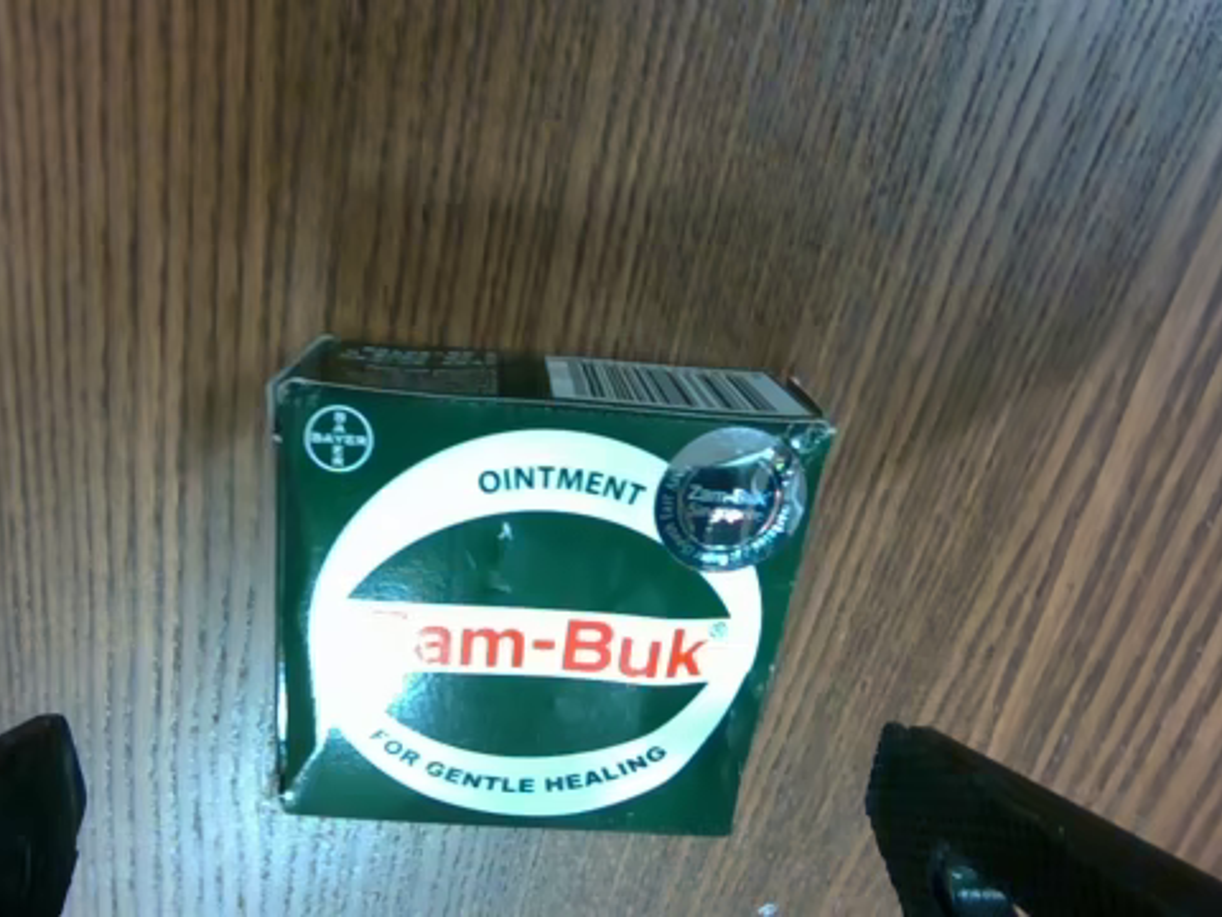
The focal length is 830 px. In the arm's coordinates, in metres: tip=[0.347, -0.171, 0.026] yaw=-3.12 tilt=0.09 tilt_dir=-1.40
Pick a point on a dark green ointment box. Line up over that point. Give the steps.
Dark green ointment box: pixel (546, 505)
Going straight down, the gripper lands at: (496, 699)
Gap right in the picture ≈ 0.007 m
Gap up in the picture ≈ 0.027 m
Picture right, in the arm's axes = (cos(yaw), sin(yaw)) = (cos(-3.12), sin(-3.12)) = (-1.000, -0.022)
Picture up, in the arm's axes = (-sin(yaw), cos(yaw)) = (0.022, -1.000)
Move = gap right × picture right + gap up × picture up = 0.007 × (-1.000, -0.022) + 0.027 × (0.022, -1.000) = (-0.006, -0.027) m
Target = tip + move = (0.347, -0.171) + (-0.006, -0.027) = (0.341, -0.198) m
Length of the move = √((-0.006)² + (-0.027)²) = 0.028 m
Already lined up (within 0.02 m)? 0.028 ≥ 0.02, so no
